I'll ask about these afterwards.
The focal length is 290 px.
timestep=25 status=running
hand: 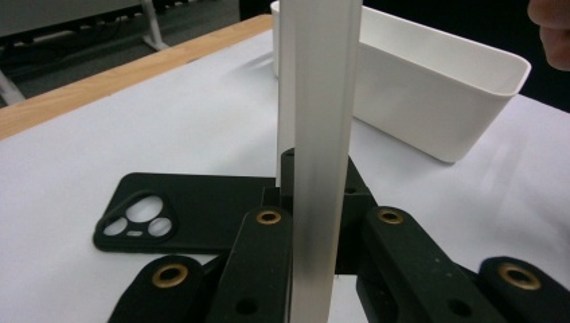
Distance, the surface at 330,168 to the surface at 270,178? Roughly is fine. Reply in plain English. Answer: The 3D distance between the surface at 330,168 and the surface at 270,178 comes to 21 cm.
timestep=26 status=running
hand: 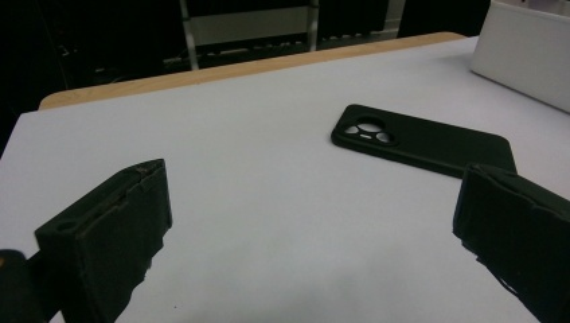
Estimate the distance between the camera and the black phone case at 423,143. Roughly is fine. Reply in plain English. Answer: The black phone case at 423,143 sits 28 cm from the camera.
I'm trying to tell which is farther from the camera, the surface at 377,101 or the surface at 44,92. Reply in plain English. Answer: Of the surface at 377,101 and the surface at 44,92, the one farther from the camera is the surface at 44,92.
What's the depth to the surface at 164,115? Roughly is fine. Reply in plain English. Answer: The camera is separated from the surface at 164,115 by 33 cm.
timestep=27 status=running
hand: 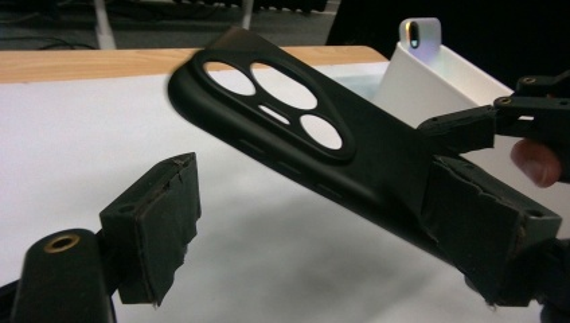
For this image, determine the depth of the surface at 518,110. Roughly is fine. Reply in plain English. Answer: The range from the camera to the surface at 518,110 is 15 cm.
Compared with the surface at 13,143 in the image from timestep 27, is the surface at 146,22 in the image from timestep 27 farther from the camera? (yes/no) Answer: yes
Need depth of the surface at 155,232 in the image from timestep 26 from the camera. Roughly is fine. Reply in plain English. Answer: Along the camera's viewing axis, the surface at 155,232 in the image from timestep 26 is 8 cm out.
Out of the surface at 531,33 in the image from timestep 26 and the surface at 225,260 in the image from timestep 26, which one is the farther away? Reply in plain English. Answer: Ranking the surface at 531,33 in the image from timestep 26 and the surface at 225,260 in the image from timestep 26 by depth, the farther comes out as the surface at 531,33 in the image from timestep 26.
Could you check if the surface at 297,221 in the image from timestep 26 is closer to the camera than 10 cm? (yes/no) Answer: no
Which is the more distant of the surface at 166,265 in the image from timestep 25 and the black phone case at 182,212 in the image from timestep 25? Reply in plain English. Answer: Seen from the camera, of the surface at 166,265 in the image from timestep 25 and the black phone case at 182,212 in the image from timestep 25 the further one is the black phone case at 182,212 in the image from timestep 25.
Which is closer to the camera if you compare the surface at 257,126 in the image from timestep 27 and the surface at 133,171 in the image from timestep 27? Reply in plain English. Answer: Depth-wise, of the surface at 257,126 in the image from timestep 27 and the surface at 133,171 in the image from timestep 27, the nearer is the surface at 257,126 in the image from timestep 27.
